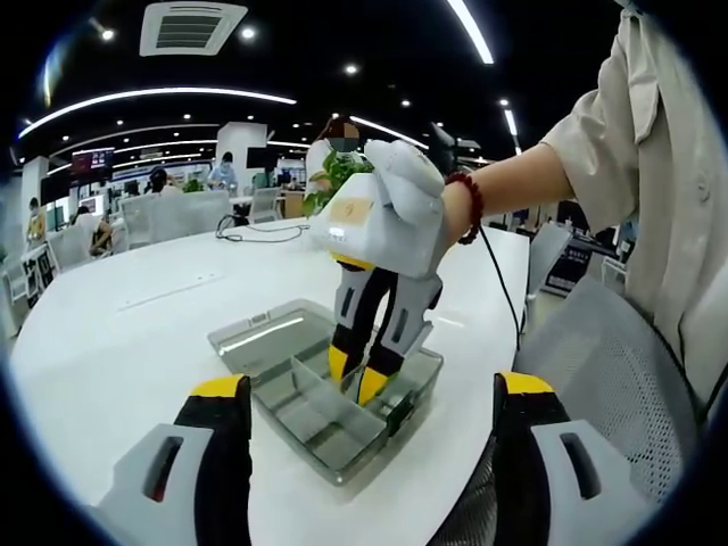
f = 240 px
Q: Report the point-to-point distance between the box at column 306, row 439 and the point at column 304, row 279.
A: Approx. 0.375 m
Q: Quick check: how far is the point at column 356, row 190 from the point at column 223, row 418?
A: Approx. 0.124 m
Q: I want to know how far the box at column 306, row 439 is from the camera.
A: Approx. 0.172 m
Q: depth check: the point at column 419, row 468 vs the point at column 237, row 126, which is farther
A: The point at column 237, row 126
